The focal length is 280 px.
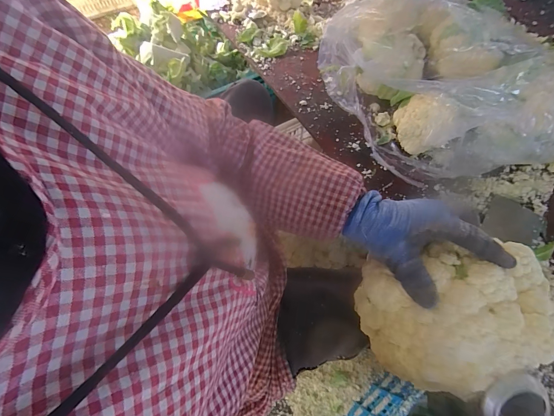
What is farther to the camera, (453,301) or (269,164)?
(269,164)

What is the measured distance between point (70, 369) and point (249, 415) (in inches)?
14.97

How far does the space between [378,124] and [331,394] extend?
0.691 m

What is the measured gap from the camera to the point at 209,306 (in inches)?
6.96

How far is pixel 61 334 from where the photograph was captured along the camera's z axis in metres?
0.119

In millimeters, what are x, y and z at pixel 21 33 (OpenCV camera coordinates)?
(-128, -88, 146)

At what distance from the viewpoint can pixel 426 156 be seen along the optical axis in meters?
0.611

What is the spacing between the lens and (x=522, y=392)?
0.783 ft

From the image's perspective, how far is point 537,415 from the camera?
0.232m

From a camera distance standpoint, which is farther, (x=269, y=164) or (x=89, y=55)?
(x=269, y=164)

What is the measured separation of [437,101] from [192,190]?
19.40 inches

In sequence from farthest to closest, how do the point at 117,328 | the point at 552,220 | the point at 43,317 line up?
the point at 552,220, the point at 117,328, the point at 43,317

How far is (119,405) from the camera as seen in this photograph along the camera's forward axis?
4.84 inches

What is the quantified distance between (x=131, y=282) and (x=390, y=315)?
0.810 feet

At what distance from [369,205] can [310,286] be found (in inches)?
7.99

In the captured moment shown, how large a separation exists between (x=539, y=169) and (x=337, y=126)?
1.478ft

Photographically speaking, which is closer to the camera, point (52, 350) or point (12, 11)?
point (52, 350)

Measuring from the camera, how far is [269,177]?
0.308m

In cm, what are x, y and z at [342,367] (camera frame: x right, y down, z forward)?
(17.8, 43.1, 74.6)

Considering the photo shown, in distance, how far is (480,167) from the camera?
21.98 inches

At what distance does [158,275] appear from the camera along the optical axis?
0.498 ft

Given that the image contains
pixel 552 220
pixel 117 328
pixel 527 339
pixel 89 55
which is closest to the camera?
pixel 117 328

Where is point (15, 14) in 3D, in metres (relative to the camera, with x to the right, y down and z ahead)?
(-0.129, -0.095, 0.143)
